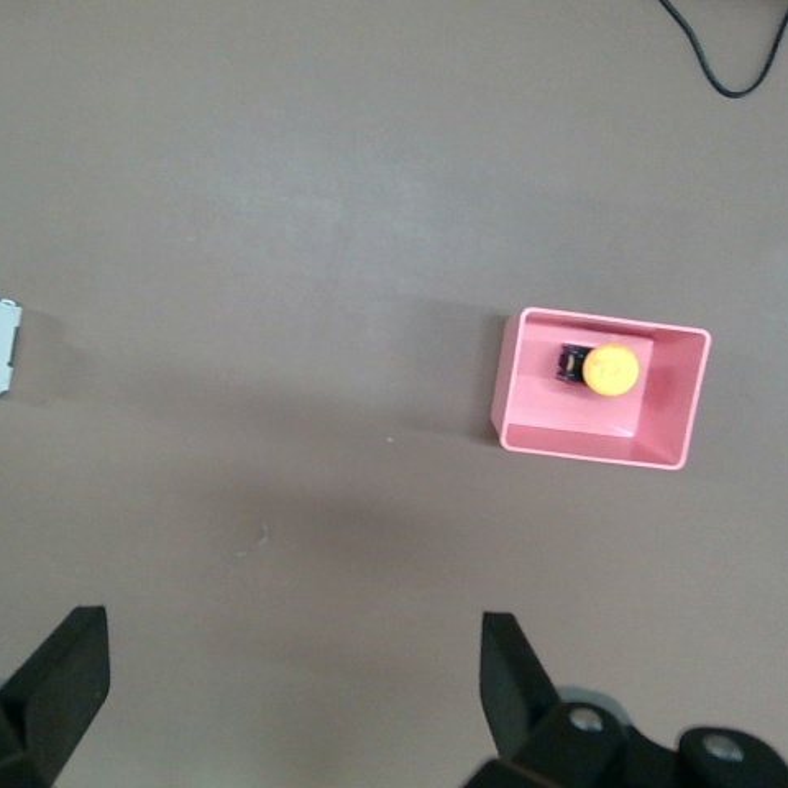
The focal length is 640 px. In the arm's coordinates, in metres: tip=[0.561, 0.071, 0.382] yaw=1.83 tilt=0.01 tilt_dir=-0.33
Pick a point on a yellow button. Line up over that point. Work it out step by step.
Yellow button: at (609, 368)
Spot straight below the gripper: (327, 410)
Error right in the image: about 0.207 m
Error up in the image: about 0.040 m
Image right, in the arm's axes = (cos(yaw), sin(yaw)) = (cos(1.83), sin(1.83)) = (-0.256, 0.967)
Image up, in the arm's axes = (-sin(yaw), cos(yaw)) = (-0.967, -0.256)
Move = error right * image right + error up * image up = 0.207 * (-0.256, 0.967) + 0.040 * (-0.967, -0.256) = (-0.092, 0.190) m
New position = tip + move = (0.561, 0.071) + (-0.092, 0.190) = (0.469, 0.261) m
Distance to move = sqrt((-0.092)^2 + 0.190^2) = 0.211 m
Lined up to begin with (within 0.02 m)? 0.211 >= 0.02, so no
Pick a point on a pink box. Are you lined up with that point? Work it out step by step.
Pink box: at (544, 414)
Spot straight below the gripper: (327, 410)
Error right in the image: about 0.187 m
Error up in the image: about -0.006 m
Image right, in the arm's axes = (cos(yaw), sin(yaw)) = (cos(1.83), sin(1.83)) = (-0.256, 0.967)
Image up, in the arm's axes = (-sin(yaw), cos(yaw)) = (-0.967, -0.256)
Move = error right * image right + error up * image up = 0.187 * (-0.256, 0.967) + (-0.006) * (-0.967, -0.256) = (-0.042, 0.182) m
New position = tip + move = (0.561, 0.071) + (-0.042, 0.182) = (0.519, 0.253) m
Distance to move = sqrt((-0.042)^2 + 0.182^2) = 0.187 m
Lined up (within 0.02 m)? 0.187 >= 0.02, so no
